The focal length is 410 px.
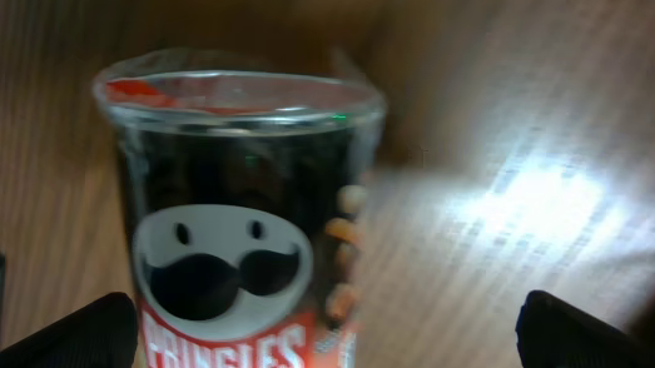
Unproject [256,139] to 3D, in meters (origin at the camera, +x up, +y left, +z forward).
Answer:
(0.008, 0.014, 0.077)

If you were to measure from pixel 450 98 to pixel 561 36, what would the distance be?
3.5 cm

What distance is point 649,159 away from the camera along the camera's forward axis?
124 mm

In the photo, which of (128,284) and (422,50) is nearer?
(422,50)

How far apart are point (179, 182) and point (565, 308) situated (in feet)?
0.266

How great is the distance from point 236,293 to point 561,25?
11.4 centimetres

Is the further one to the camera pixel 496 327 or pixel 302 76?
pixel 496 327

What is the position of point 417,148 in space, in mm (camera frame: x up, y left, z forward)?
(12, -30, 136)

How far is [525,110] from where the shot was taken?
126mm

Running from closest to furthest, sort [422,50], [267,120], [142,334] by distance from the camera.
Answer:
[267,120] → [142,334] → [422,50]

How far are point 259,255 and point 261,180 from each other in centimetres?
1.7

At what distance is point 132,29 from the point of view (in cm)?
13.8

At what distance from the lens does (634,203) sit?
0.130 m

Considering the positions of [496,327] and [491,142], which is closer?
[491,142]

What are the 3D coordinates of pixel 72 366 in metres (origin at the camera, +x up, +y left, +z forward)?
(-0.034, 0.047, 0.074)

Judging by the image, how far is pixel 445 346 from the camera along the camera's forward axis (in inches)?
6.42

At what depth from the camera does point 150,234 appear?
0.281ft

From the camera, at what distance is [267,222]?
83 millimetres

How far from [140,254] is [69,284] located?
131 millimetres

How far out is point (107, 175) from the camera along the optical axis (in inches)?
6.37

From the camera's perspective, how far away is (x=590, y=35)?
0.115 metres

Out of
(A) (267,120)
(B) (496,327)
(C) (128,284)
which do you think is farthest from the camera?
(C) (128,284)
